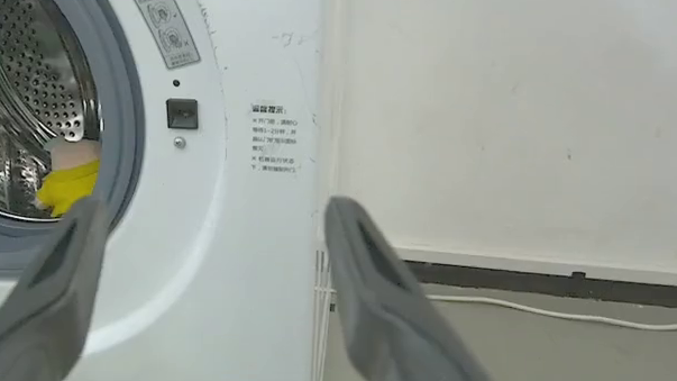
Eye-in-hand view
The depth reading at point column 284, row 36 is 352 millimeters.
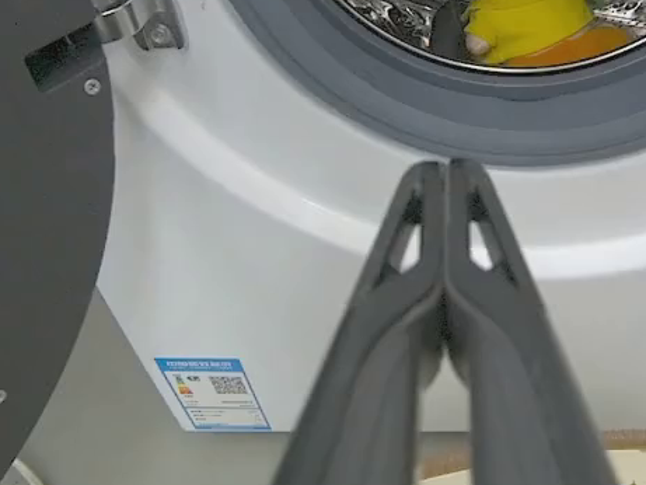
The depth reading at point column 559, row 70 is 444 millimeters.
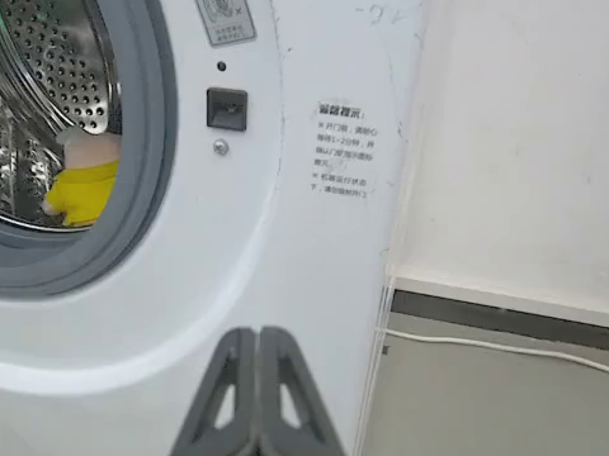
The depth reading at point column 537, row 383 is 885 millimeters.
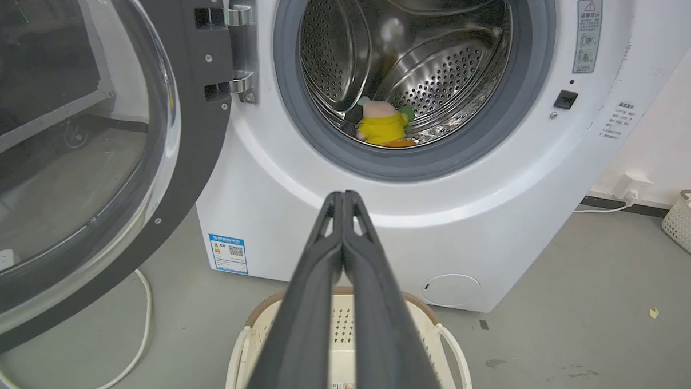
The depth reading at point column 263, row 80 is 389 millimeters.
